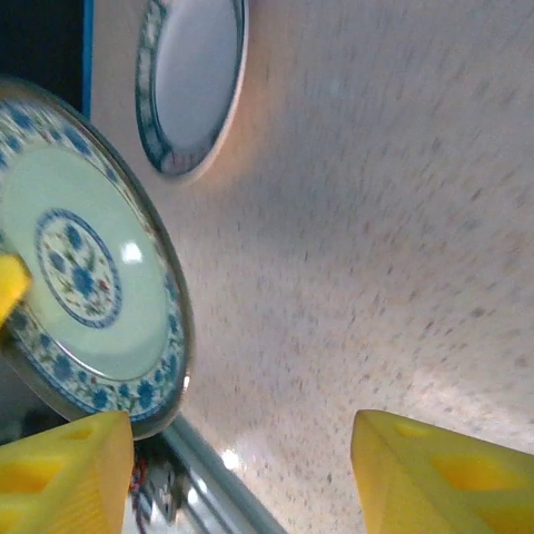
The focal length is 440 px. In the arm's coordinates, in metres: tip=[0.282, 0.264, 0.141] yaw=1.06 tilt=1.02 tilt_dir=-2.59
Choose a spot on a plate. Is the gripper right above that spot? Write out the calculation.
Plate: at (101, 330)
Spot straight below the gripper: (519, 351)
Gap right in the image: about -0.116 m
Gap up in the image: about 0.006 m
Image right, in the arm's axes = (cos(yaw), sin(yaw)) = (cos(1.06), sin(1.06)) = (0.489, 0.872)
Image up, in the arm's axes = (-sin(yaw), cos(yaw)) = (-0.872, 0.489)
Move = gap right * image right + gap up * image up = -0.116 * (0.489, 0.872) + 0.006 * (-0.872, 0.489) = (-0.062, -0.098) m
New position = tip + move = (0.282, 0.264) + (-0.062, -0.098) = (0.220, 0.166) m
Distance to move = sqrt((-0.062)^2 + (-0.098)^2) = 0.116 m
Lined up (within 0.02 m)? 0.116 >= 0.02, so no
